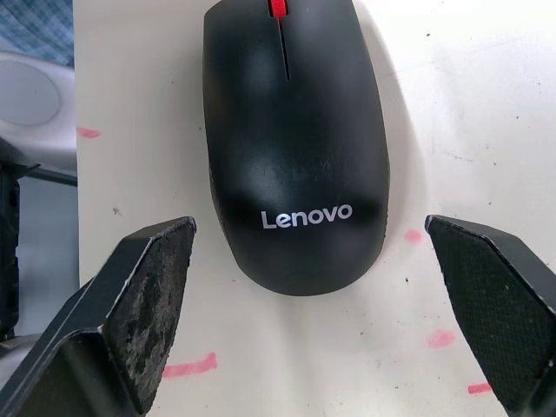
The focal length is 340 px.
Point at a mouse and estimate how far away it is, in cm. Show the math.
Pixel: (300, 165)
Opposite edges: (208, 153), (385, 137)
Apparent size = sqrt((385 - 208)^2 + (153 - 137)^2) = 178 px
Real size: about 6.0 cm
Distance from the camera = focal length * real size / apparent size = 340 * 6.0 / 178 = 11.5 cm
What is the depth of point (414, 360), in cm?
11.5
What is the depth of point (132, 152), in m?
0.133
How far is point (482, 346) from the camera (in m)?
0.076
